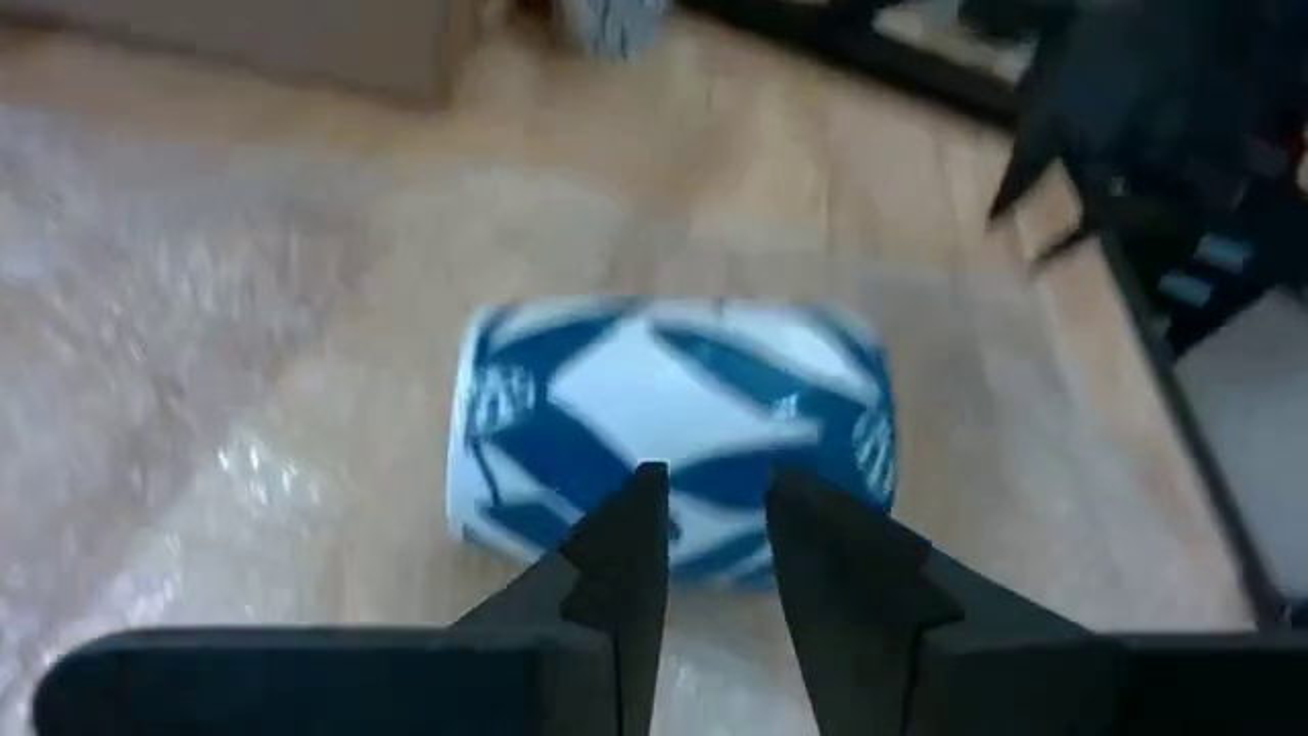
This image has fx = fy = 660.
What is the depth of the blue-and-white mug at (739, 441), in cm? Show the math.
True size ≈ 10.3 cm
Edge pixels: (452, 419), (895, 454)
Size in pixels = sqrt((895 - 452)^2 + (454 - 419)^2) = 444 px
Distance = focal length * true size / size in pixels = 660 * 10.3 / 444 = 15.3 cm
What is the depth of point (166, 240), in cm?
24.0
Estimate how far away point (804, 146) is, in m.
0.41
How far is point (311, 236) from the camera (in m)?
0.26
